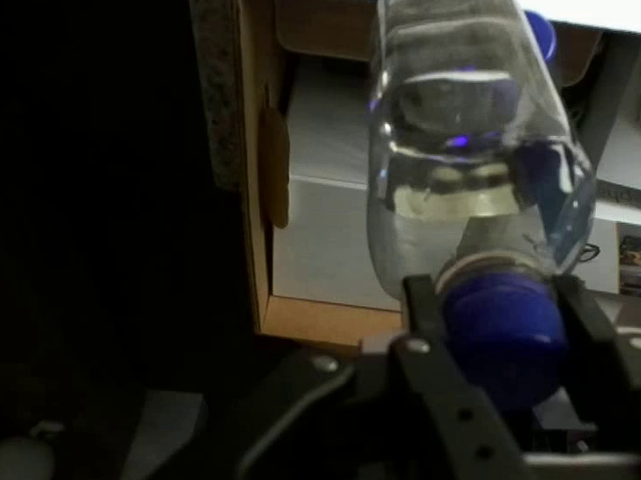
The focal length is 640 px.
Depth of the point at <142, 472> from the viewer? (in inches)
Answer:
121.9 in
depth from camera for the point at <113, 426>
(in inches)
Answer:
112.8 in
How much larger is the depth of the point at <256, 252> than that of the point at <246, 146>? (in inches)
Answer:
3.8 in
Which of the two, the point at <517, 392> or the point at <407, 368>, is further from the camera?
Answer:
the point at <517, 392>
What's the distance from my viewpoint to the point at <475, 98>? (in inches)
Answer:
7.1 in
